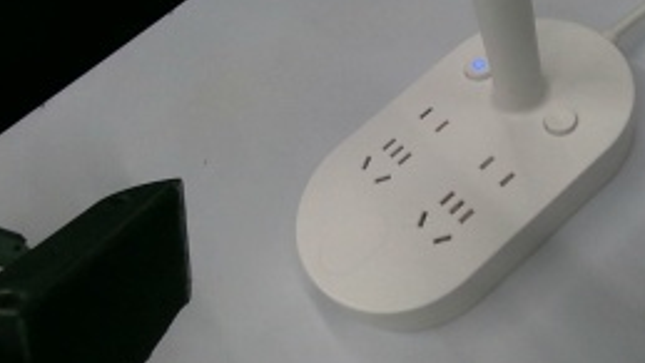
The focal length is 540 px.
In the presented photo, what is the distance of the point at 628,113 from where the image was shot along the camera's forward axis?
0.217m

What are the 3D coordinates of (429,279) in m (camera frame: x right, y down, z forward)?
(0.044, 0.040, 0.221)

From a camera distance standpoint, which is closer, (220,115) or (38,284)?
(38,284)

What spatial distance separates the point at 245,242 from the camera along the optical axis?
310 millimetres

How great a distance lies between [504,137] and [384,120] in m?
0.062

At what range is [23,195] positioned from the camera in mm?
416

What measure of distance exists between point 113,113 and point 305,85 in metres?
0.160

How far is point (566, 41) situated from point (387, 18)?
13.4cm

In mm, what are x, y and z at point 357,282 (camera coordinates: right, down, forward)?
(15, 43, 234)

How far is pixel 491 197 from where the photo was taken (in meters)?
0.226

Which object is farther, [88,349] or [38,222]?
[38,222]

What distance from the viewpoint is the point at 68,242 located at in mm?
77

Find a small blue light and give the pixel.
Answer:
[476,68]

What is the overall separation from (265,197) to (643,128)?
20.5cm

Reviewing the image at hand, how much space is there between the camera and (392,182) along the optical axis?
0.826 ft

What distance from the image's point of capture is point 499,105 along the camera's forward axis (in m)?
0.242

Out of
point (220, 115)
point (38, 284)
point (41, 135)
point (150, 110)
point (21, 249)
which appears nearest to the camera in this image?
point (38, 284)

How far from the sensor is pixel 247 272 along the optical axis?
0.979 ft
